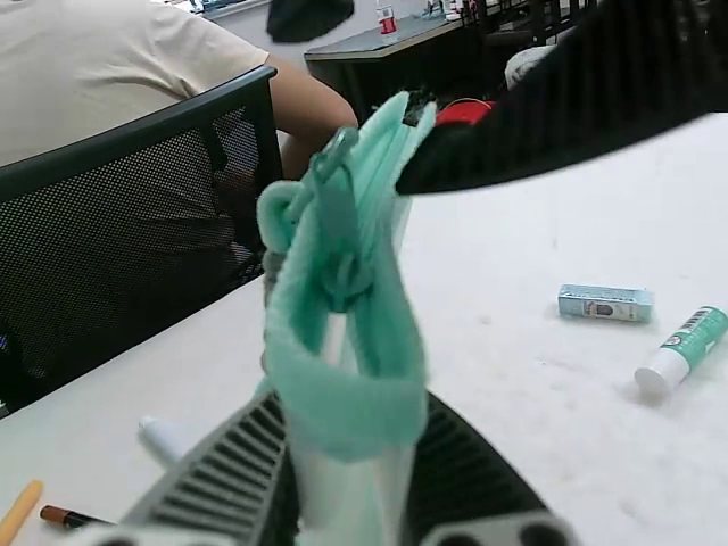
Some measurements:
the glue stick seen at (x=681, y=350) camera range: 28.9 centimetres.
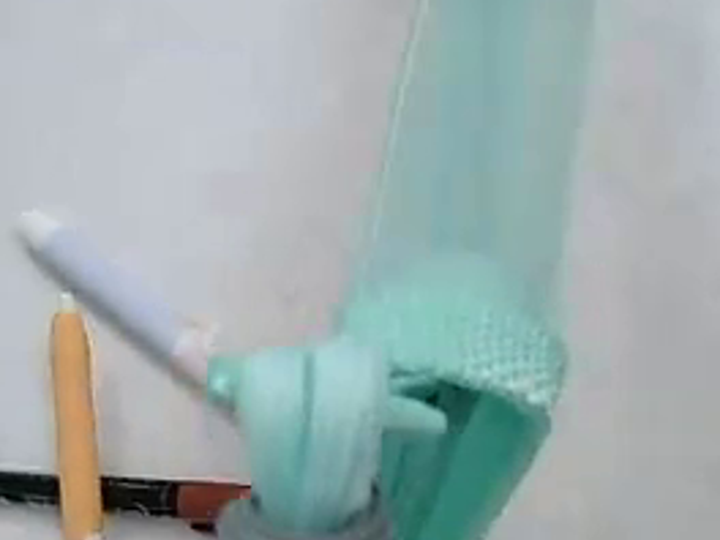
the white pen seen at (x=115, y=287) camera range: 36.2 centimetres.
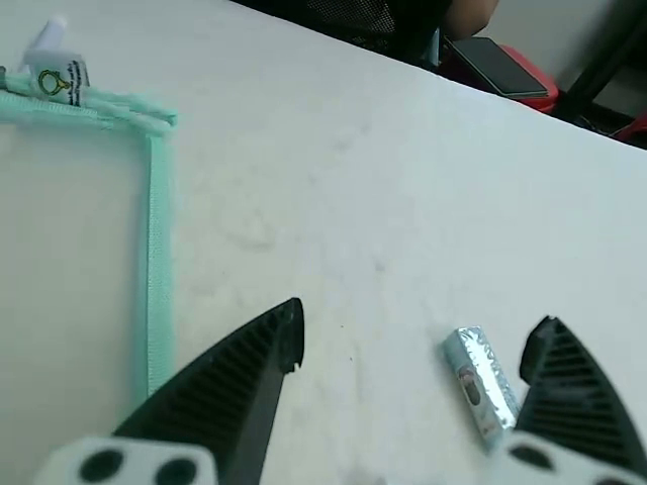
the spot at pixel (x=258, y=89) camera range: 32.1 centimetres.
